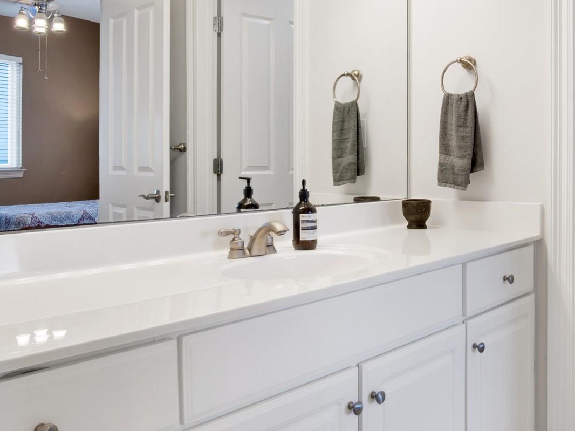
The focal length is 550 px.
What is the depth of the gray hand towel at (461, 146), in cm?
203.5
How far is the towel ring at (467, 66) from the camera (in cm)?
204.9
